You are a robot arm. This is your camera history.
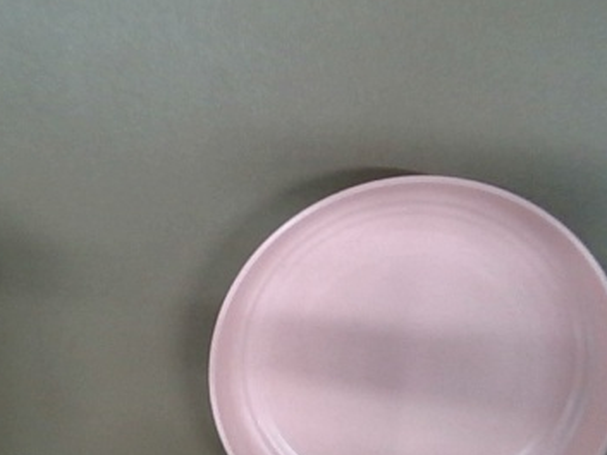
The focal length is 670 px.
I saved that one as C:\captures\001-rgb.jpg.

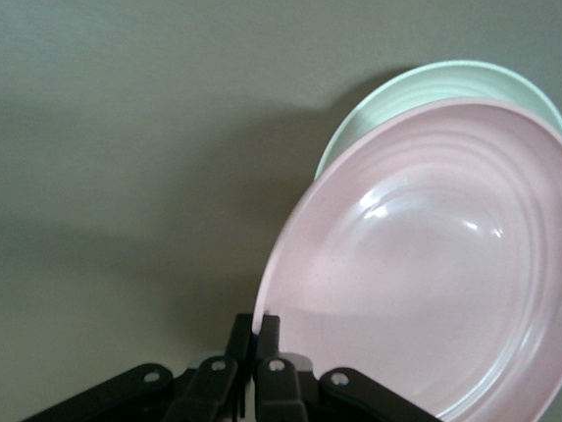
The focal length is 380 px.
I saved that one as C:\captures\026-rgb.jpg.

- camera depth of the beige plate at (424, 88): 239 mm
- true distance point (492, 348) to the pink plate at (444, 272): 57 mm
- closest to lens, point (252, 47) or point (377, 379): point (377, 379)
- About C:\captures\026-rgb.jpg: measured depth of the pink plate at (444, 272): 195 mm
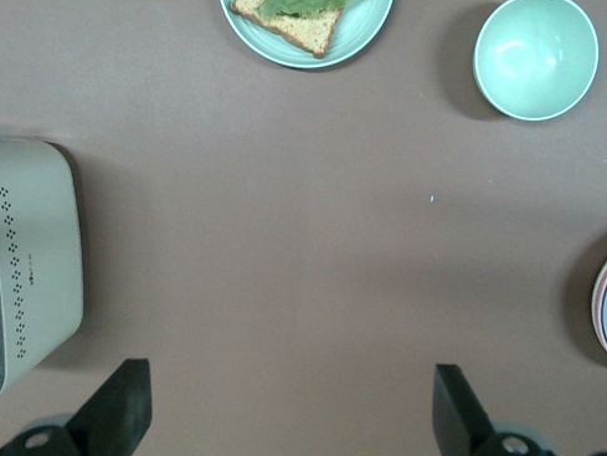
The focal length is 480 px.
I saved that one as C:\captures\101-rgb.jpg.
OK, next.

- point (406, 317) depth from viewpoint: 611 mm
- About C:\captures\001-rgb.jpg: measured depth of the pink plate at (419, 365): 338 mm
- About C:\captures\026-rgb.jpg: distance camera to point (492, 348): 210 mm
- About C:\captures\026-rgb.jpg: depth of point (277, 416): 89 mm
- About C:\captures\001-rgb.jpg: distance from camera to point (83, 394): 345 mm
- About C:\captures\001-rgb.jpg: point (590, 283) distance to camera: 317 mm
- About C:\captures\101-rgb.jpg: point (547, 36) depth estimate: 525 mm
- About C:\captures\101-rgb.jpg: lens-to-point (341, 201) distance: 586 mm
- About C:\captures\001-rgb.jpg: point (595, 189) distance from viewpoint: 323 mm
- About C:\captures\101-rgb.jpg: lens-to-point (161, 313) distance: 620 mm
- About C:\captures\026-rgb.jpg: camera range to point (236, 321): 154 mm
